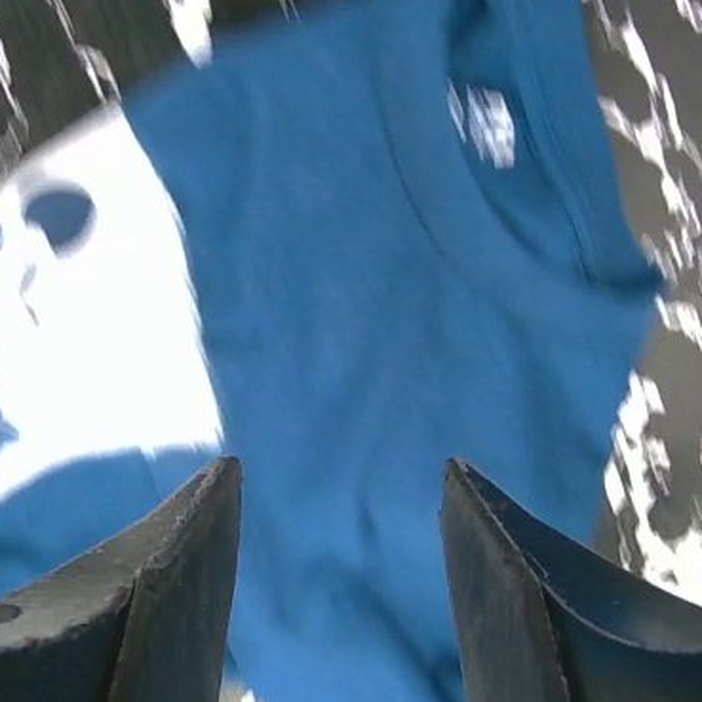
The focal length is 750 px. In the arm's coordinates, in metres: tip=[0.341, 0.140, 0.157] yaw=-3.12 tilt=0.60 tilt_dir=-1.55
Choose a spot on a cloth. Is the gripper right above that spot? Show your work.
Cloth: pixel (335, 259)
Where the gripper would land: (340, 346)
Gap right in the image ≈ -0.001 m
Gap up in the image ≈ 0.030 m
Image right, in the arm's axes = (cos(yaw), sin(yaw)) = (cos(-3.12), sin(-3.12)) = (-1.000, -0.022)
Image up, in the arm's axes = (-sin(yaw), cos(yaw)) = (0.022, -1.000)
Move = gap right × image right + gap up × image up = -0.001 × (-1.000, -0.022) + 0.030 × (0.022, -1.000) = (0.002, -0.030) m
Goal = tip + move = (0.341, 0.140) + (0.002, -0.030) = (0.343, 0.110) m
Length of the move = √(0.002² + (-0.030)²) = 0.030 m
Lined up (within 0.02 m)? 0.030 ≥ 0.02, so no
